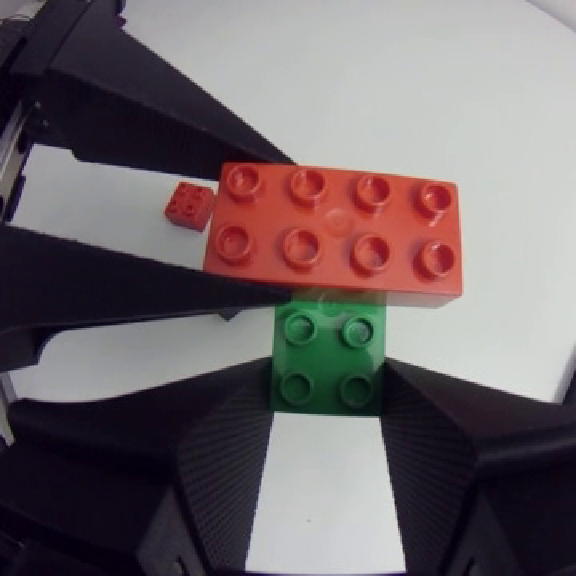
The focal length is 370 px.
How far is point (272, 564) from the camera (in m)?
0.189
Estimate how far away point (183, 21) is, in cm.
40.6
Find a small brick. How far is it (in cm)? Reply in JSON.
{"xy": [332, 360], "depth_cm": 9.7}
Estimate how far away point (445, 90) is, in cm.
33.0
